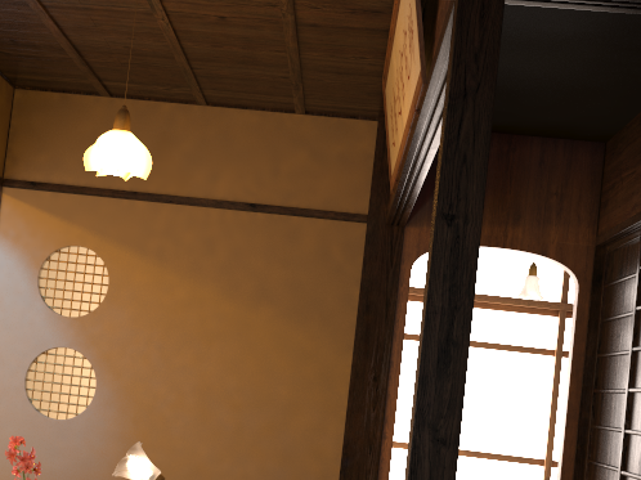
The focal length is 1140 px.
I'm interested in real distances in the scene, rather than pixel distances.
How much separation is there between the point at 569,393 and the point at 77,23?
3.30 meters

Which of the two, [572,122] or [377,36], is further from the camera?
[572,122]

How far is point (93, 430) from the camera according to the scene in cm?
642

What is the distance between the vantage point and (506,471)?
48.1 feet

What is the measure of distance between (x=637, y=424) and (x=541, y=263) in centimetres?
1001

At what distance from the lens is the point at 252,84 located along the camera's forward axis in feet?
20.1

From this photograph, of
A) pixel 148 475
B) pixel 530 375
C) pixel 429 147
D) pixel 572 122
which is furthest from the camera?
pixel 530 375

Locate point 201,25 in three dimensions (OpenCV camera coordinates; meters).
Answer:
(-0.54, -0.97, 5.18)

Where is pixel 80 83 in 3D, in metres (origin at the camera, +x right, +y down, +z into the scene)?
(-1.36, -0.89, 6.44)

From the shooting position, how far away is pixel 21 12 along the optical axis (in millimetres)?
5227

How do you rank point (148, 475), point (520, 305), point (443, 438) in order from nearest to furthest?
point (443, 438), point (148, 475), point (520, 305)

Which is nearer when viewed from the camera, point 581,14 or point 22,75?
point 581,14

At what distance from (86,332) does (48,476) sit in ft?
2.81

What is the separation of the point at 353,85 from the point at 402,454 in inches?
370

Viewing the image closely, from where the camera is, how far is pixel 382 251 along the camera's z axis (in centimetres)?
652

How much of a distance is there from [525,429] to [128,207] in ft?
30.7

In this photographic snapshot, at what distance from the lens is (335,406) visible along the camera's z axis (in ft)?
21.0

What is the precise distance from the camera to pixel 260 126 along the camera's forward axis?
663 centimetres

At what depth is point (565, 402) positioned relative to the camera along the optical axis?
21.2 ft

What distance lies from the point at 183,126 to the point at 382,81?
1.45 m

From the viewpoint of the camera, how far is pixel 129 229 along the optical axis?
6.56m

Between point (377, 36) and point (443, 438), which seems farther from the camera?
point (377, 36)

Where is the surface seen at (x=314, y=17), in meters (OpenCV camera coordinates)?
(-0.03, -0.94, 4.93)
